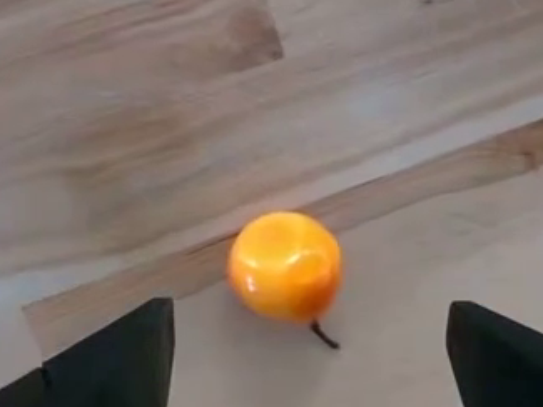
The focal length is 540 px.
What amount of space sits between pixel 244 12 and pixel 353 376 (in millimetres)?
121

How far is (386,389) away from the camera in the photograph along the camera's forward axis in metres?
0.182

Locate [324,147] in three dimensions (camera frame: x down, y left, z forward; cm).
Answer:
(-1.7, -1.6, 17.0)

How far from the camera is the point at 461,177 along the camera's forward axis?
18.0 centimetres

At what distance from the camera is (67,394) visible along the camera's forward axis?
6.4cm

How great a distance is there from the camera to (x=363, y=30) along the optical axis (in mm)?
169

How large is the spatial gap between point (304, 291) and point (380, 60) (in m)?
0.077

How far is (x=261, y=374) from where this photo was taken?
17.3 cm

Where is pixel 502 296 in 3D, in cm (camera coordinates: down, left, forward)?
(3.2, -8.0, 18.7)

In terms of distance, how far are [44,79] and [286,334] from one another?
106 millimetres

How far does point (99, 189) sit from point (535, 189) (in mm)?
143

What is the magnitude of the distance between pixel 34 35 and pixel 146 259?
70 mm

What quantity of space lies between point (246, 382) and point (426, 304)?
0.066 m

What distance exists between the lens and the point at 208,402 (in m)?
0.171

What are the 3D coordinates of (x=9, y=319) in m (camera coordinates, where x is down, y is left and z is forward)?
(0.034, 0.078, 0.156)

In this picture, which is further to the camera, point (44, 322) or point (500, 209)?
point (500, 209)

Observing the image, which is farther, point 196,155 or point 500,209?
point 500,209

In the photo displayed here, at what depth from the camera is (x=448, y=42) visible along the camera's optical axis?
0.175 m

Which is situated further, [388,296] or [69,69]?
[388,296]

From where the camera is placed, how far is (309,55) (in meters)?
0.167

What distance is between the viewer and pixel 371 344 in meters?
0.180
